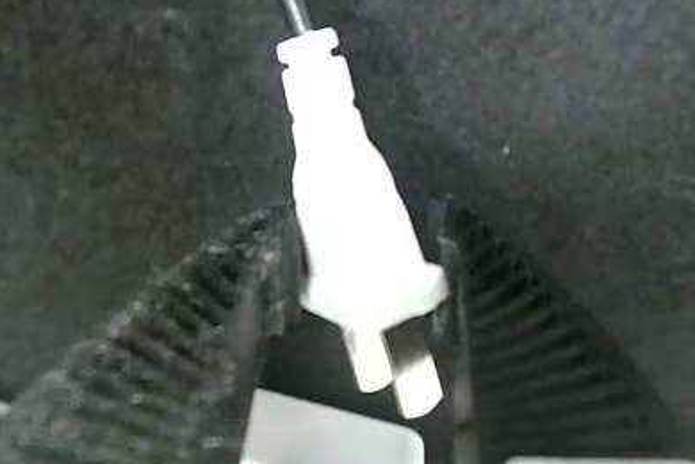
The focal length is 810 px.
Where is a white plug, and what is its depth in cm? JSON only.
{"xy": [328, 138], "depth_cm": 11.2}
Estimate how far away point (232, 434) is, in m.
0.096
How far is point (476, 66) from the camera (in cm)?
11.6
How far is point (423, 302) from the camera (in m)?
0.115
